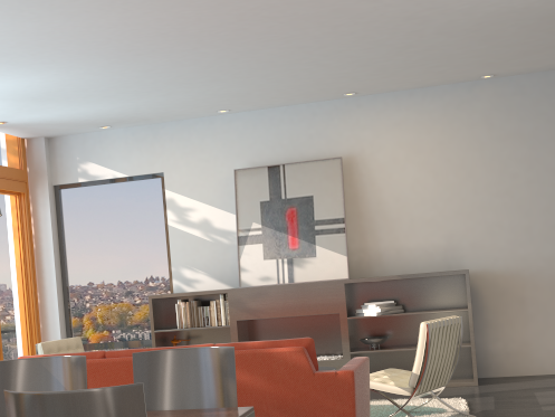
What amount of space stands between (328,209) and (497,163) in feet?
5.95

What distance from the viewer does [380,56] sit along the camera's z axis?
9193 millimetres

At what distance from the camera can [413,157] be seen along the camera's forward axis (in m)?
11.0

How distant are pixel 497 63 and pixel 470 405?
3.41 metres

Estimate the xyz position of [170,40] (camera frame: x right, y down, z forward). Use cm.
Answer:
(-84, -130, 777)

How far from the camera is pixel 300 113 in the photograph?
11.3 metres

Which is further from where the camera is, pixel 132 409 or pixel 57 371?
pixel 57 371

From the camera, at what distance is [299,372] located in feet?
20.5

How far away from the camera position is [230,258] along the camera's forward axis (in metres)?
11.3

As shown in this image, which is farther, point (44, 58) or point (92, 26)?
point (44, 58)

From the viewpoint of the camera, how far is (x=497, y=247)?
1081 cm

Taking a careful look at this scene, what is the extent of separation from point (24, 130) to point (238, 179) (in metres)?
2.49

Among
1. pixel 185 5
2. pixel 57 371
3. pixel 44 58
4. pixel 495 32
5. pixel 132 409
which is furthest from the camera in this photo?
pixel 495 32

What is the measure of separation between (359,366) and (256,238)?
4.59 meters

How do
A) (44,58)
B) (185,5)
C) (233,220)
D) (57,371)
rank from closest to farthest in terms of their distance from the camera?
(57,371)
(185,5)
(44,58)
(233,220)

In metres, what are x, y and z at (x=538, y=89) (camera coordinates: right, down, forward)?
(2.69, -1.21, 10.82)

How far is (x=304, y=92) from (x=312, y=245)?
1640 mm

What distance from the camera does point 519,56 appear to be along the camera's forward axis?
9.88 meters

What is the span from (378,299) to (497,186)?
1716mm

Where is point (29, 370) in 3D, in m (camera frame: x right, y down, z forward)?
(-1.17, 0.77, 4.57)

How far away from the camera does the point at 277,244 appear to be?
10.9 metres

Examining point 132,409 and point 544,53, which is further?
point 544,53

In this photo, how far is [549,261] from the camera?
10.7m
